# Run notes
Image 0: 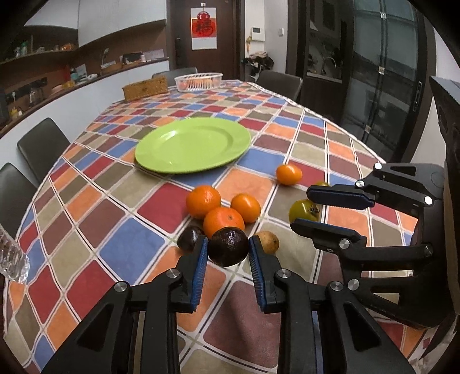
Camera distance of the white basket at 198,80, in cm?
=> roughly 73.5 centimeters
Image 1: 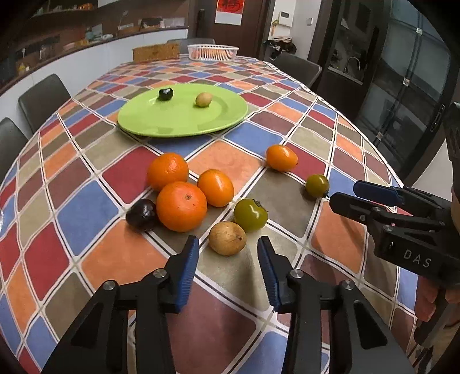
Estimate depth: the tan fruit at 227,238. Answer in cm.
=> roughly 12.1 centimeters
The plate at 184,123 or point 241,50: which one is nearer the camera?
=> the plate at 184,123
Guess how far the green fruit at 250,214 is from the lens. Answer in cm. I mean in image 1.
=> roughly 13.7 centimeters
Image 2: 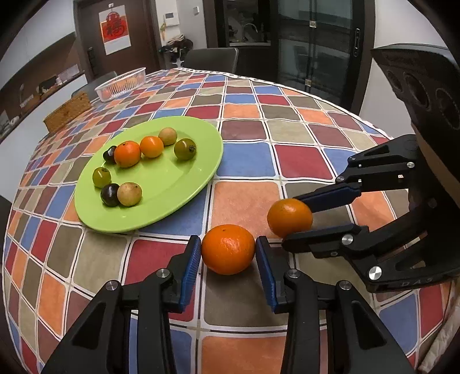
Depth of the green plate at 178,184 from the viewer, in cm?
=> roughly 18.1 centimeters
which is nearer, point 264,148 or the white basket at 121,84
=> point 264,148
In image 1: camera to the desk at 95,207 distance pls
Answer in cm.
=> roughly 14.4 centimeters
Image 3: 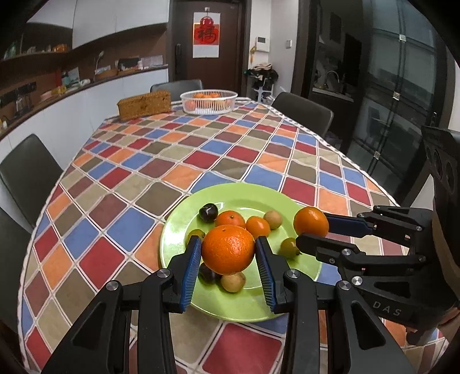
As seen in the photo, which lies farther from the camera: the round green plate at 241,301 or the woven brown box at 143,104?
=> the woven brown box
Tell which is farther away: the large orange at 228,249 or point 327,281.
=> point 327,281
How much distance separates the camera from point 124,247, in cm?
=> roughly 22.1 centimeters
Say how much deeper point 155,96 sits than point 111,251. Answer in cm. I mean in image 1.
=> roughly 16.6 centimeters
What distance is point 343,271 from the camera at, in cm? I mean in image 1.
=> roughly 13.2 centimeters
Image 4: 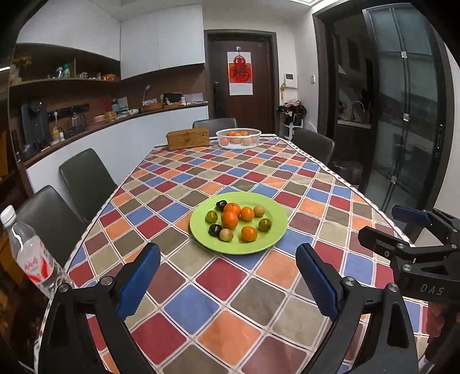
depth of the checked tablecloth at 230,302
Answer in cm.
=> roughly 24.0 centimeters
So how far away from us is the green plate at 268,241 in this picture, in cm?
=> roughly 32.9 centimeters
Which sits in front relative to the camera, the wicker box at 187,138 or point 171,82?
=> the wicker box at 187,138
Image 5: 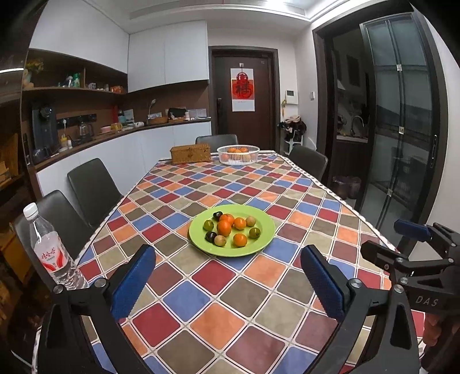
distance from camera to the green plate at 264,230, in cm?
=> roughly 43.5 centimeters
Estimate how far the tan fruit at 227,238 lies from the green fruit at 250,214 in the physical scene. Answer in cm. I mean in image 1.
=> roughly 2.8 centimeters
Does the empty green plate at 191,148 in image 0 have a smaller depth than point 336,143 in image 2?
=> no
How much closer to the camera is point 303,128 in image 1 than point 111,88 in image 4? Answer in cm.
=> 132.5 centimeters
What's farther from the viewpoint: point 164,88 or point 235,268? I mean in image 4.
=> point 164,88
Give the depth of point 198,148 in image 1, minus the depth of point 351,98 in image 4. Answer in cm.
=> -180.2 centimeters
